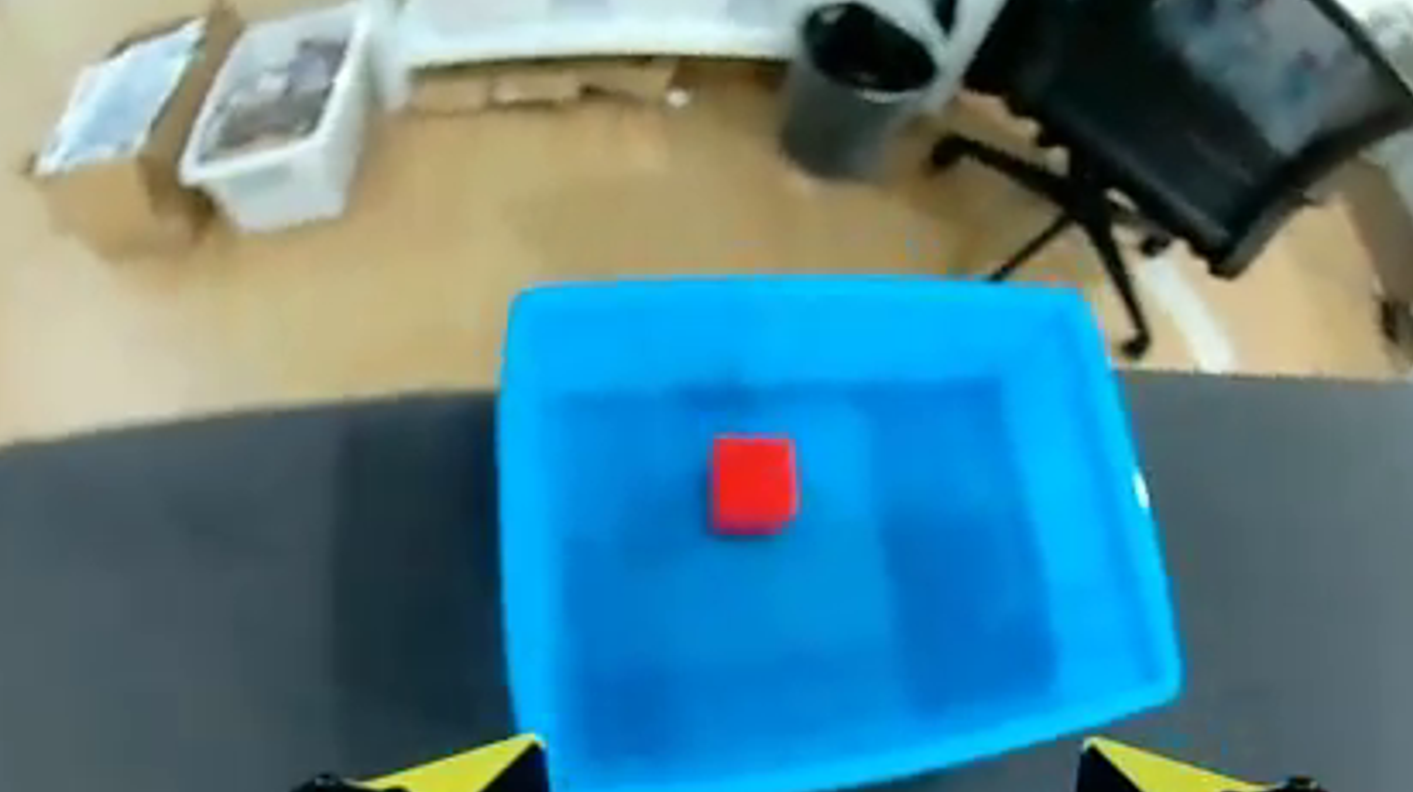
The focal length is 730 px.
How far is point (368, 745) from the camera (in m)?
0.23
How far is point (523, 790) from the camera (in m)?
0.09
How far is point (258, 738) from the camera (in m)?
0.21
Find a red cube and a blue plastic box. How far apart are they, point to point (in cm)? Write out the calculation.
Red cube: pixel (756, 468), depth: about 26.5 cm
Blue plastic box: pixel (962, 601), depth: about 30.4 cm
Difference across the image: about 10.2 cm
Depth difference = 30.4 - 26.5 = 3.9 cm
Distance = sqrt(difference across the image^2 + depth difference^2) = sqrt(10.2^2 + 3.9^2) = 10.9 cm
